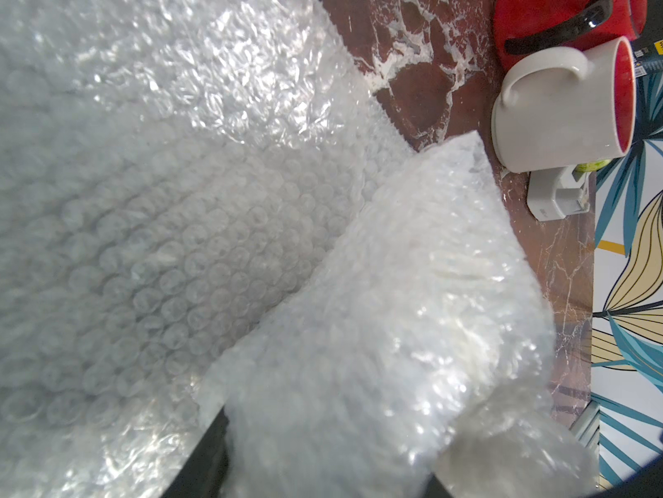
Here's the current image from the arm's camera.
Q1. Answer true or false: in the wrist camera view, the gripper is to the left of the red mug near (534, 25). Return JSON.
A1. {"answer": "true"}

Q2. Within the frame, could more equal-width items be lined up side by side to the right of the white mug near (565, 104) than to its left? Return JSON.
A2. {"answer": "no"}

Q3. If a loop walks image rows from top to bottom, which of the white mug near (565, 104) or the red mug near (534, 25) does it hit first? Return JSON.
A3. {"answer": "the red mug"}

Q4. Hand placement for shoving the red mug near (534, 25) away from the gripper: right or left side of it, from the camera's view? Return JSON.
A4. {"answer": "left"}

